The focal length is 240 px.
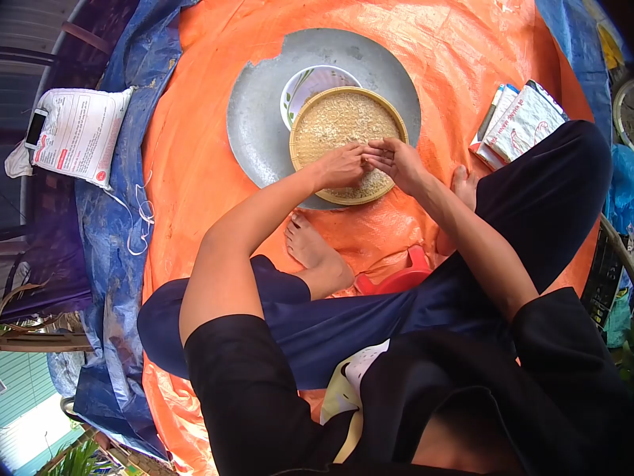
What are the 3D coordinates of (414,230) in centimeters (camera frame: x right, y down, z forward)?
(26.0, -1.7, 61.0)

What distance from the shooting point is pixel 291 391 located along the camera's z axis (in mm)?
167

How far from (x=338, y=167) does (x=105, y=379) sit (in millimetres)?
1560

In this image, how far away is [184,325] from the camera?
203 millimetres

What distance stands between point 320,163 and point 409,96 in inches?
11.93

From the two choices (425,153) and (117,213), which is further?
(117,213)

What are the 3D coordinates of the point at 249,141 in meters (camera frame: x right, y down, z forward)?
(-0.178, -0.257, 0.596)

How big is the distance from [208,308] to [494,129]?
0.69m

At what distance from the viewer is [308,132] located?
515mm

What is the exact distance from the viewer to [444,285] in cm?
37.1

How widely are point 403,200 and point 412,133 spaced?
0.18 metres

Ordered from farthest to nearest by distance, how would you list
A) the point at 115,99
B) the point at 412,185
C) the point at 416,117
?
the point at 115,99 > the point at 416,117 > the point at 412,185

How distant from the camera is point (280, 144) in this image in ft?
2.00

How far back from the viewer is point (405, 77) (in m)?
0.48

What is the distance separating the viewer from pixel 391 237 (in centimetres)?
60.6

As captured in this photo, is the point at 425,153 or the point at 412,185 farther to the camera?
the point at 425,153

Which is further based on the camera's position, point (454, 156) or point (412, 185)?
point (454, 156)

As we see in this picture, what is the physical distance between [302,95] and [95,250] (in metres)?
1.04

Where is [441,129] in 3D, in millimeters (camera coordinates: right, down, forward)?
(334, -281, 535)

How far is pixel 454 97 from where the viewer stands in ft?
1.59

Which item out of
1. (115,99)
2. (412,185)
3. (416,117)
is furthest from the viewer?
(115,99)

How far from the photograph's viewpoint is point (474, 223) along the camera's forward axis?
0.31 m

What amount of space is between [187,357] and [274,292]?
0.19 m
